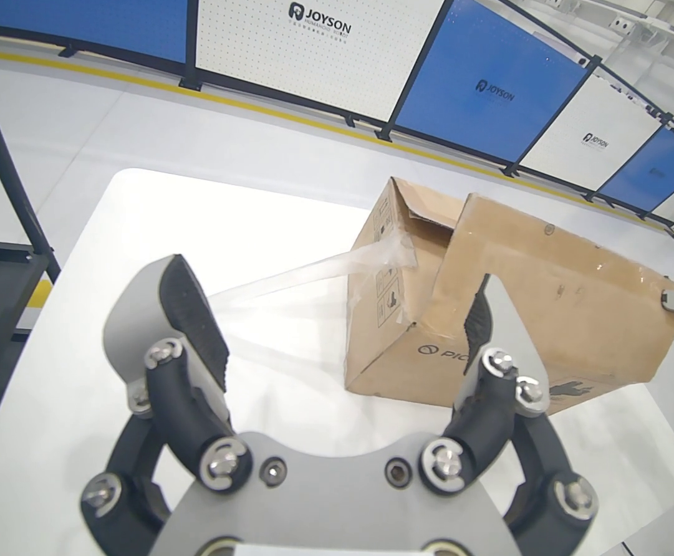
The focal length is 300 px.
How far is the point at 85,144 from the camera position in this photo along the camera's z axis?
1309mm

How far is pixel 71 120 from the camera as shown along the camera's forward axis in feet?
4.474

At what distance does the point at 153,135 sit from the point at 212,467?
1.912 metres

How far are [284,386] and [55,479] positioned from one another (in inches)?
8.25

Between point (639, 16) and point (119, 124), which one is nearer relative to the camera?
point (119, 124)

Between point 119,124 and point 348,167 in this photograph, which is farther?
point 348,167

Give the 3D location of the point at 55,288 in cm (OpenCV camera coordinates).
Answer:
(-31.7, 1.2, 32.0)

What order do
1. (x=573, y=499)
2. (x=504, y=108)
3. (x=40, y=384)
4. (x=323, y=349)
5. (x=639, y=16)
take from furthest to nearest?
(x=639, y=16)
(x=504, y=108)
(x=323, y=349)
(x=40, y=384)
(x=573, y=499)

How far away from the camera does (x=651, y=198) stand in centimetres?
336.0

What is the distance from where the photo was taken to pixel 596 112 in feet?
7.994

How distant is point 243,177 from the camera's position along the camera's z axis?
156.7 cm

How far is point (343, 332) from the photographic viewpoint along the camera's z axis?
16.45 inches

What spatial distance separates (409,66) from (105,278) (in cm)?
240.2

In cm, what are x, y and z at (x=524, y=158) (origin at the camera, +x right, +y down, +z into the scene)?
(180.8, -115.4, 277.2)

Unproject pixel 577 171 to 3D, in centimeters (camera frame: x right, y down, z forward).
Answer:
(251.6, -111.8, 296.0)

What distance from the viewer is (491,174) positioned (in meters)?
2.741

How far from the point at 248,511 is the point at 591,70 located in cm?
338.3

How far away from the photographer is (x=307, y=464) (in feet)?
0.206

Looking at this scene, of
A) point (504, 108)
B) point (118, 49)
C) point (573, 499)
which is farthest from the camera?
point (504, 108)

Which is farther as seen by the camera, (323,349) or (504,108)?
(504,108)

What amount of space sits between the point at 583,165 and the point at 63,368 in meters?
4.053

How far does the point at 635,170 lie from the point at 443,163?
240.5 centimetres

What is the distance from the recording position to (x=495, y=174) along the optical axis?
9.094 ft
